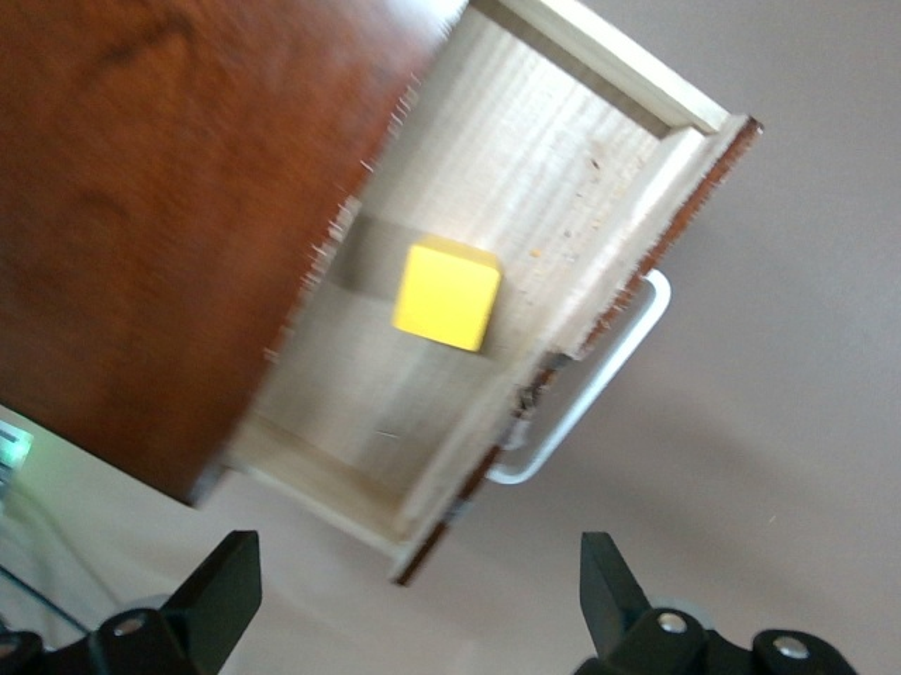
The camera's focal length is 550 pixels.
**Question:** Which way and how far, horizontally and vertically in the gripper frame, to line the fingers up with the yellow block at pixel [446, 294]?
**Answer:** The sideways and vertical offset from the gripper's axis to the yellow block at pixel [446, 294] is 0.6 centimetres to the right and 7.7 centimetres up.

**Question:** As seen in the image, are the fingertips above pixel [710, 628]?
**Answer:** Yes.

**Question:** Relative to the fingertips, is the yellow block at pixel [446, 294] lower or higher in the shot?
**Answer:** The yellow block at pixel [446, 294] is higher in the shot.

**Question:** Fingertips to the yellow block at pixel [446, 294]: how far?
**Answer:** The yellow block at pixel [446, 294] sits 16.2 centimetres from the gripper's fingertips.

